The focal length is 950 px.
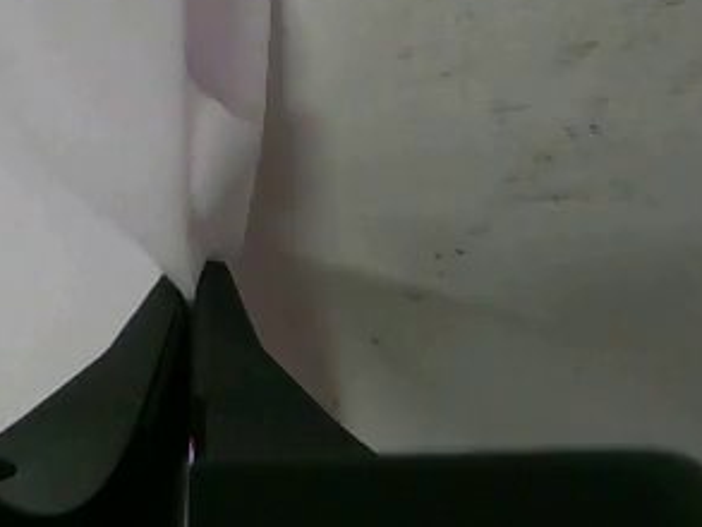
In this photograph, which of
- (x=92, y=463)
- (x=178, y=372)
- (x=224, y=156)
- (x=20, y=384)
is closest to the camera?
(x=92, y=463)

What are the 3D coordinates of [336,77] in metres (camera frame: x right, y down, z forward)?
(-0.002, -0.028, 0.140)

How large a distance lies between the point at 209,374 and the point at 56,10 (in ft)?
0.331

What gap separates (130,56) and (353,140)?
4.6 cm

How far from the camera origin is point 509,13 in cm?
11.9

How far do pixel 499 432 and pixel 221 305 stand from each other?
0.046m

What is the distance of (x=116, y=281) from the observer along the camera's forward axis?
0.607ft

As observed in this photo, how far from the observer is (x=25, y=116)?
18.8cm

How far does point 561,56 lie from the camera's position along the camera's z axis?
11.7 centimetres

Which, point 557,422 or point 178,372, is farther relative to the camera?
point 557,422

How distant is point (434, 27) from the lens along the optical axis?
0.126m

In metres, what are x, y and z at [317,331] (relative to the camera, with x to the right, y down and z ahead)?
(-0.006, 0.011, 0.161)

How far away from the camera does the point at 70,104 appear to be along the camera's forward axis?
0.175 m

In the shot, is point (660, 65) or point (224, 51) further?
point (224, 51)

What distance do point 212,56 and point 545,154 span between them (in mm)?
58

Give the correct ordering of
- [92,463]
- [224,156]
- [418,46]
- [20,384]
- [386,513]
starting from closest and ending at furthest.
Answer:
[386,513], [92,463], [418,46], [224,156], [20,384]

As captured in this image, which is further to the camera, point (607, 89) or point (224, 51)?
point (224, 51)

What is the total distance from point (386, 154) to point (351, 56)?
1.5cm

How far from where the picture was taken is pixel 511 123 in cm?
12.4

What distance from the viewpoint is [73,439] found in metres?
0.082

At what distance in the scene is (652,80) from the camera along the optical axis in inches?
4.37

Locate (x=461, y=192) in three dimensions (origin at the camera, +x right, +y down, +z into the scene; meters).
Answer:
(0.015, -0.010, 0.133)

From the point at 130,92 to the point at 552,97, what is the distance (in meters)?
0.078
